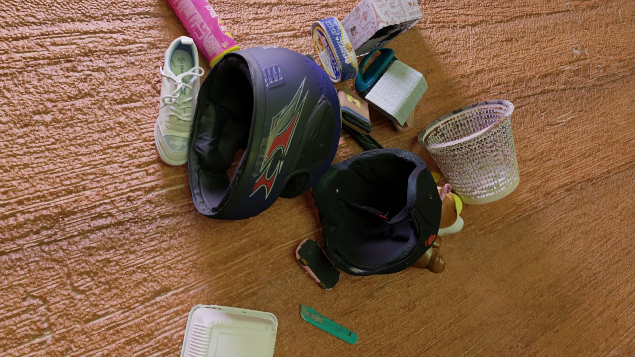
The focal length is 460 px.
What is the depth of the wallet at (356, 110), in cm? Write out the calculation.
Edge pixels: (337, 89), (369, 133)
Physical size parallel to the image plane ≈ 12.2 cm
Size in pixels = √((369 − 337)² + (133 − 89)²) = 54 px
Distance = focal length × physical size / size in pixels = 460 × 12.2 / 54 = 103.9 cm
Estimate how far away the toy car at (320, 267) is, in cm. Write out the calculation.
Edge pixels: (299, 243), (336, 284)
Physical size parallel to the image plane ≈ 11.3 cm
Size in pixels = √((336 − 299)² + (284 − 243)²) = 55 px
Distance = focal length × physical size / size in pixels = 460 × 11.3 / 55 = 94.5 cm
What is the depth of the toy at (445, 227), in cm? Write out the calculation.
Edge pixels: (450, 184), (422, 268)
Physical size parallel to the image plane ≈ 19.8 cm
Size in pixels = √((450 − 422)² + (268 − 184)²) = 89 px
Distance = focal length × physical size / size in pixels = 460 × 19.8 / 89 = 102.3 cm
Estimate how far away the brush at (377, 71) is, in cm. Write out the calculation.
Edge pixels: (392, 49), (356, 91)
Physical size parallel to the image plane ≈ 12.9 cm
Size in pixels = √((392 − 356)² + (91 − 49)²) = 55 px
Distance = focal length × physical size / size in pixels = 460 × 12.9 / 55 = 107.9 cm
